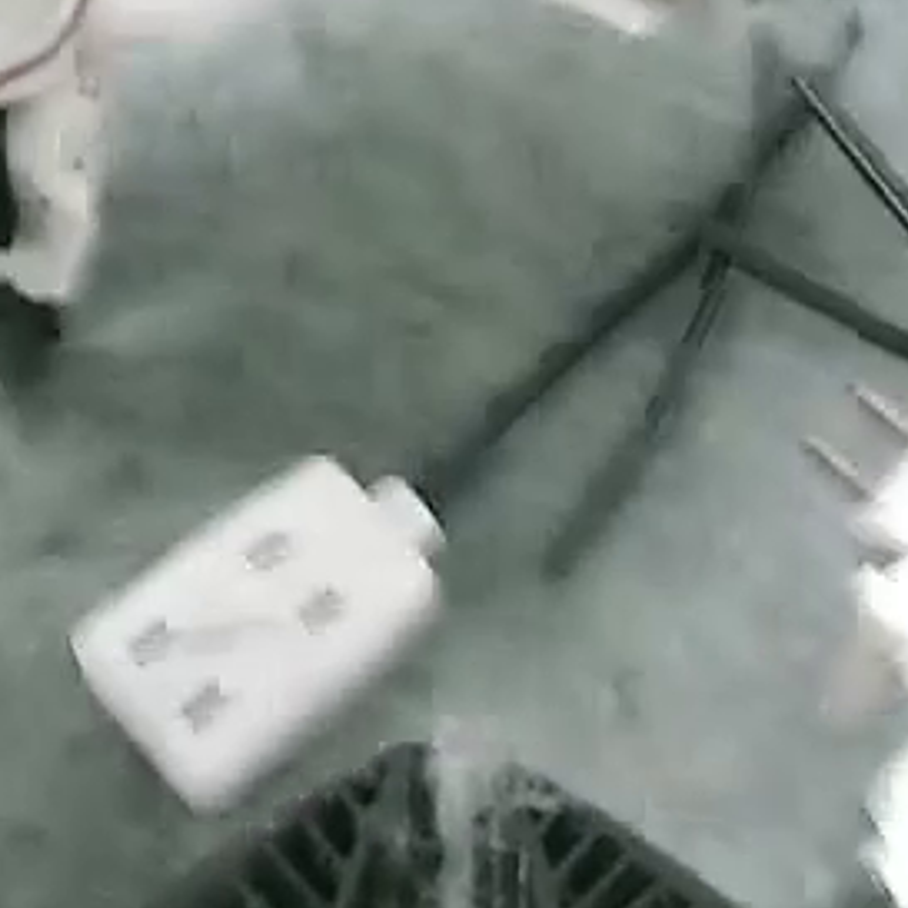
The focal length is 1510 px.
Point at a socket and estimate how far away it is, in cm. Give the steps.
Pixel: (257, 633)
Edge pixels: (127, 737), (416, 496)
Apparent span = √((416 − 127)² + (737 − 496)²) = 376 px
Real span ≈ 5.8 cm
Depth = focal length × real span / apparent span = 1510 × 5.8 / 376 = 23.3 cm
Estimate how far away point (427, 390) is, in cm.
27.4
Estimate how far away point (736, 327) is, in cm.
27.0
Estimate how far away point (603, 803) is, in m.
0.241
